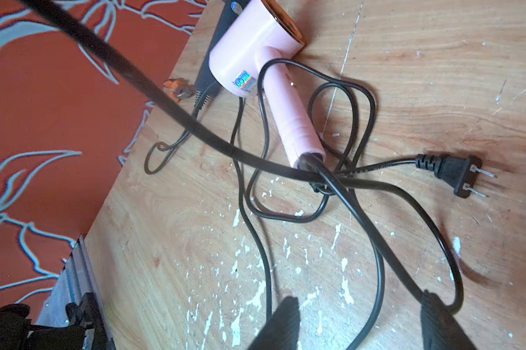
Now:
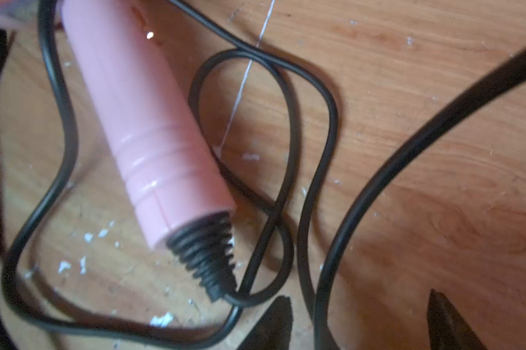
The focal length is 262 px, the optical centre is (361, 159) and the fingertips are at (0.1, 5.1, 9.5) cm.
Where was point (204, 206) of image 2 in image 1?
[310, 148]
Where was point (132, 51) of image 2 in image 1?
[285, 91]
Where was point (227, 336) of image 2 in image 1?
[322, 214]
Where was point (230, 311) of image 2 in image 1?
[322, 198]
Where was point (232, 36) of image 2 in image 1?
[327, 76]
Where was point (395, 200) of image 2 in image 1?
[405, 144]
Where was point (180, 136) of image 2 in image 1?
[302, 122]
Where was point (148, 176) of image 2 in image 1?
[290, 138]
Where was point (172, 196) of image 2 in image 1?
[298, 144]
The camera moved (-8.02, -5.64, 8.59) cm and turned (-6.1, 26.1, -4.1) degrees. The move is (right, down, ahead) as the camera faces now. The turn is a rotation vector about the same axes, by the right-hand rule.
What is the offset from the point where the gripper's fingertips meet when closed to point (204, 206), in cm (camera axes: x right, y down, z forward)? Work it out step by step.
Match in image 1: (310, 148)
Lens distortion: small
Corrected for the turn = (310, 148) rotated by (6.1, -26.1, 4.1) degrees = (163, 104)
Parallax in y = 104 - 206 = -102 px
Pixels from centre = 104 - 159 = -55 px
Depth = (focal length × move down - pixels from centre × move ahead) / parallax = (262 × (-5.64) - (-55) × 8.59) / (-102) = (-1477.68 - (-472.45)) / (-102) = -1005.23 / (-102) = 9.9 cm
Right of the camera = (x - centre x) × depth / focal length = (204 - 361) × 9.9 / 262 = -5.9 cm
Down from the camera = (y - centre y) × depth / focal length = (206 - 159) × 9.9 / 262 = 1.8 cm
Offset = (right, down, depth) - fingertips = (-5.9, 1.8, 9.9) - (0.1, 5.1, 9.5) = (-6.0, -3.3, 0.4) cm
Would closing now pinch that exact spot? no
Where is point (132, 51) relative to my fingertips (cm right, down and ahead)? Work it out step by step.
Match in image 1: (285, 91)
Lens distortion: small, but non-square pixels can throw off triangulation
Depth by eye ≈ 12.1 cm
Right of the camera ≈ -10.6 cm
Down from the camera ≈ -4.6 cm
Offset = (right, down, depth) - fingertips = (-10.6, -4.6, 12.1) - (0.1, 5.1, 9.5) = (-10.7, -9.7, 2.6) cm
Would closing now pinch that exact spot? no
